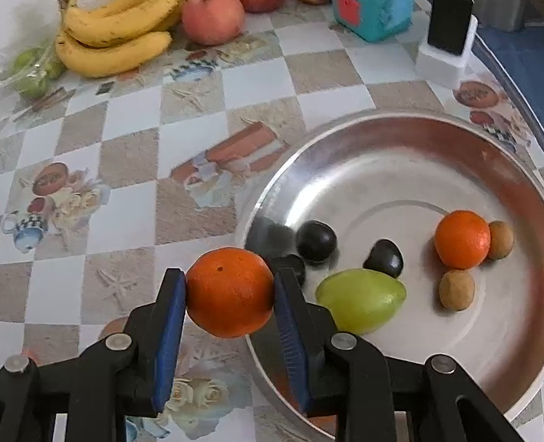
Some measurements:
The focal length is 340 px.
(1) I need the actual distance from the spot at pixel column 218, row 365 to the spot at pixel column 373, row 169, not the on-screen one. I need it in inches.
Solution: 7
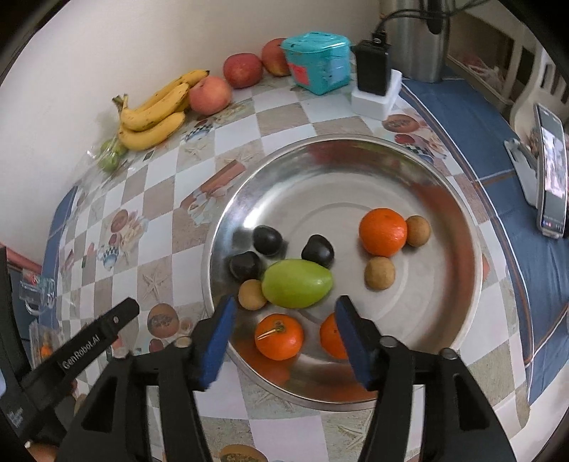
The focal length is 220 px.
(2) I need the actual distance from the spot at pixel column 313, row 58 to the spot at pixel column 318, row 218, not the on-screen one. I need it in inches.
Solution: 9
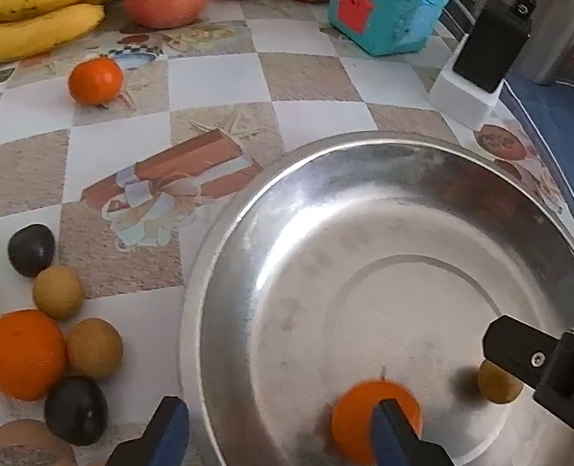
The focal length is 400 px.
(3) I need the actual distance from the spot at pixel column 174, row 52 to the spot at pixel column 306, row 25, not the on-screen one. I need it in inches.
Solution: 5
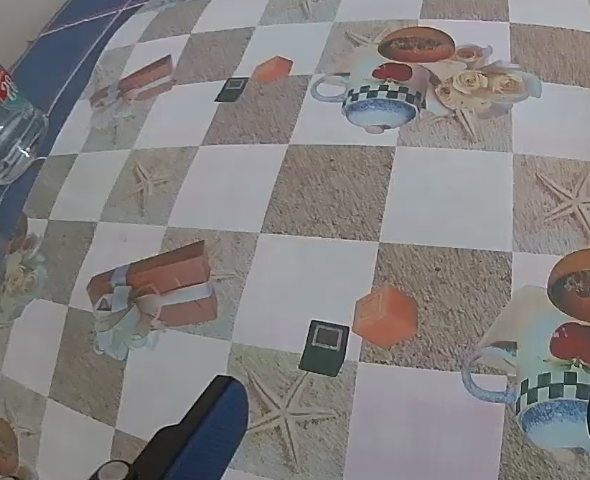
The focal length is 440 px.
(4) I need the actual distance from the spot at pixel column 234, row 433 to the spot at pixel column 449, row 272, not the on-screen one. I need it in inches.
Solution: 5
